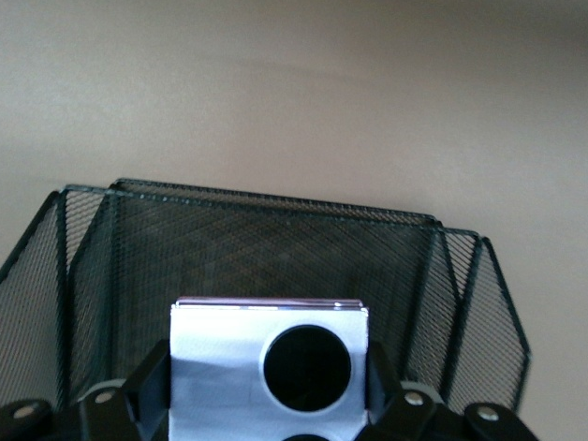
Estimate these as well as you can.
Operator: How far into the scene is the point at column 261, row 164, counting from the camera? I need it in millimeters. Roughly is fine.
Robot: about 267 mm
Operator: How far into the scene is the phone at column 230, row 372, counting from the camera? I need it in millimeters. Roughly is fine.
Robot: about 134 mm
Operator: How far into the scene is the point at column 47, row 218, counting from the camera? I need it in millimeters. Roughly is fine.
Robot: about 178 mm
